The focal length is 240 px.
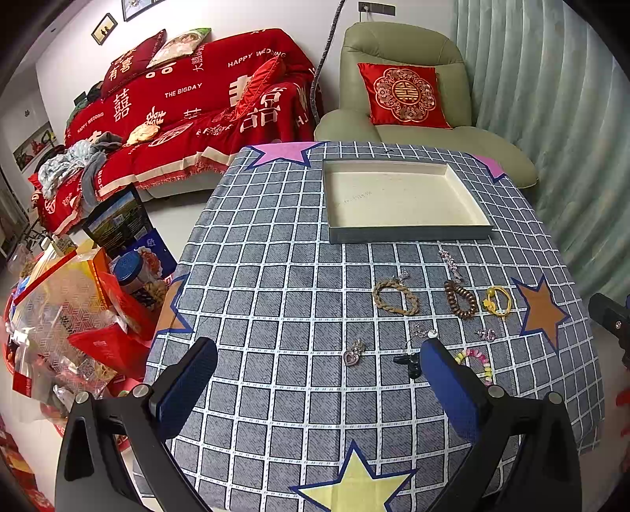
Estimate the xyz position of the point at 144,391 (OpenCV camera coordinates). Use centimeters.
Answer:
(-6.1, 4.3, 6.2)

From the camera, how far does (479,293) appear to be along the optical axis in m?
0.299

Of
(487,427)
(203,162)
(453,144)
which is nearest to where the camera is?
(487,427)

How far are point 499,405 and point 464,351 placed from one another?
0.233m

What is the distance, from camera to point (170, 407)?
0.063m

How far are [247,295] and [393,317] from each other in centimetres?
19.4

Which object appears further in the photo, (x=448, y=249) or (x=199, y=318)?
(x=448, y=249)

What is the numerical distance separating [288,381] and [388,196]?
35.7 cm

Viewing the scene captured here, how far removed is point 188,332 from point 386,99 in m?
1.171

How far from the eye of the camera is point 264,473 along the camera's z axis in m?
0.185

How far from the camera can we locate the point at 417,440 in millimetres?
197

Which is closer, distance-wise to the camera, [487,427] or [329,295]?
[487,427]

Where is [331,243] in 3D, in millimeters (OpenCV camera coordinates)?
(21, -39, 363)

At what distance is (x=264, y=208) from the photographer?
0.426 metres

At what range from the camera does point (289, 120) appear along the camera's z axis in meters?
0.852

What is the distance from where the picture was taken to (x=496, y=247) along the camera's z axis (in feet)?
1.147

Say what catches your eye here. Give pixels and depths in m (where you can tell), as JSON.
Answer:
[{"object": "braided tan bracelet", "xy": [395, 297]}, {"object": "pastel bead bracelet", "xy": [477, 360]}, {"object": "silver star clip", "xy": [450, 262], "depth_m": 0.329}, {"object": "red-covered sofa", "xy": [189, 110], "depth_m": 1.202}, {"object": "shallow cream-lined tray", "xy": [409, 232], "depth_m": 0.346}, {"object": "brown coil band", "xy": [458, 299]}]

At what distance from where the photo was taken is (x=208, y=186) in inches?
44.48
